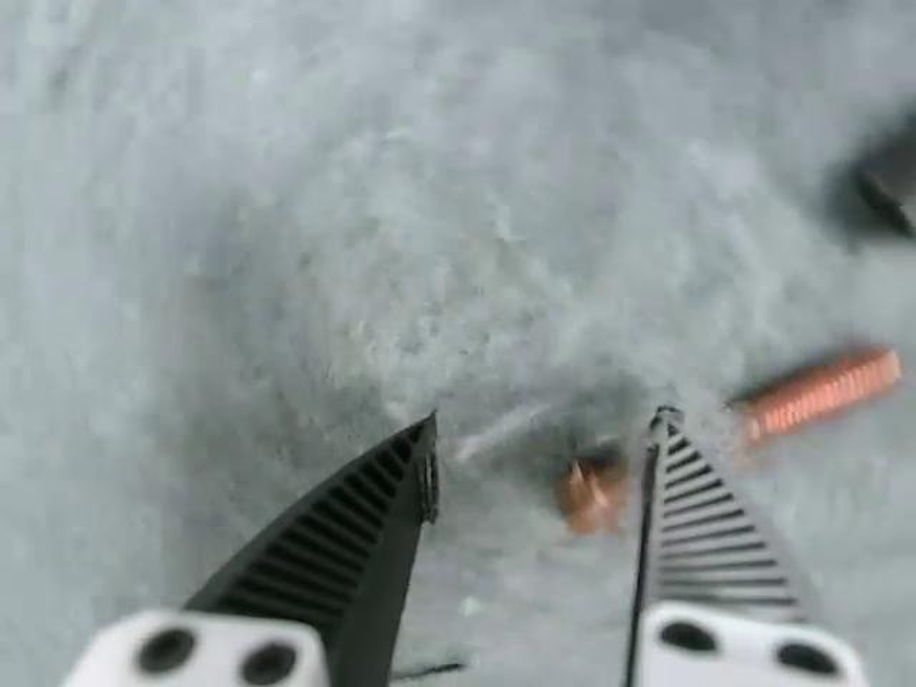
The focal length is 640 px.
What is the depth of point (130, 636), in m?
0.072
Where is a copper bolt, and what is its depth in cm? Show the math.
Pixel: (835, 387)
Endpoints: (809, 370), (828, 415)
Size in the image = √((828 − 809)² + (415 − 370)²) = 49 px
Physical size ≈ 1.1 cm
Distance from the camera = focal length × physical size ÷ size in the image = 640 × 1.1 ÷ 49 = 14.4 cm
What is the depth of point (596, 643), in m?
0.169
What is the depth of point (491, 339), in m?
0.168
